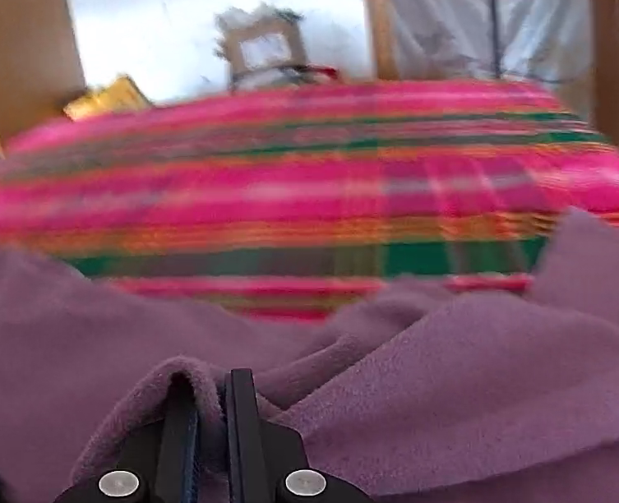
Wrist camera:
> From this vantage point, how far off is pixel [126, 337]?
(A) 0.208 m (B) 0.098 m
A
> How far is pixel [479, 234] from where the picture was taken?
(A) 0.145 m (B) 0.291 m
B
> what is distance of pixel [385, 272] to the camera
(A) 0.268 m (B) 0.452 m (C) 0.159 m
A
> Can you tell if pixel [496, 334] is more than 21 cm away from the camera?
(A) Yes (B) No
B
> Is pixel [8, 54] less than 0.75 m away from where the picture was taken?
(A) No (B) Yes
A
